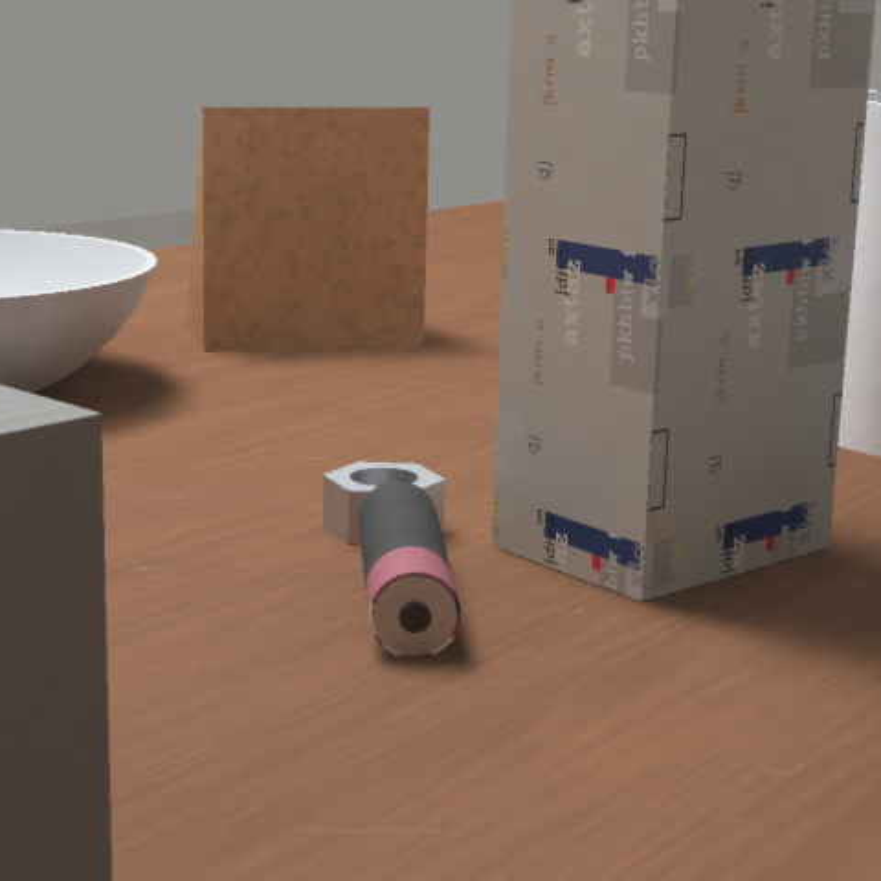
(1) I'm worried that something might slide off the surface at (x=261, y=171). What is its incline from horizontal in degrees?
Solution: 90°.
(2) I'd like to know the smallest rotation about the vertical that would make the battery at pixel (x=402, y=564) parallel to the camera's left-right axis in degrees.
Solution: 86°.
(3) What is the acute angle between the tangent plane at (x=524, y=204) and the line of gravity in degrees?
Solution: 0°.
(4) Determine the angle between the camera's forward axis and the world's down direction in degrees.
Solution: 75°.
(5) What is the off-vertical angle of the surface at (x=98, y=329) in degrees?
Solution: 34°.
